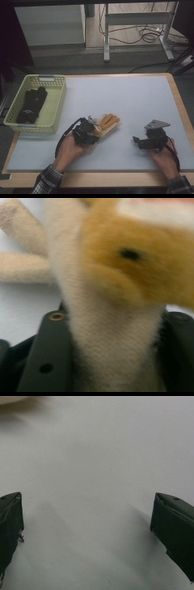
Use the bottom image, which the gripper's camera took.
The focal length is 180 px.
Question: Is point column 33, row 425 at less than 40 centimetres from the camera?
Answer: yes

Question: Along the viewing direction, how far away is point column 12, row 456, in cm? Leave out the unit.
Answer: 13.4

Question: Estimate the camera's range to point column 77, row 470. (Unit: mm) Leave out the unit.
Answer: 140

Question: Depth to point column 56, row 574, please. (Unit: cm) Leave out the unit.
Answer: 10.1

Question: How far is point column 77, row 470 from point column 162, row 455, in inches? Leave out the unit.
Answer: 3.0

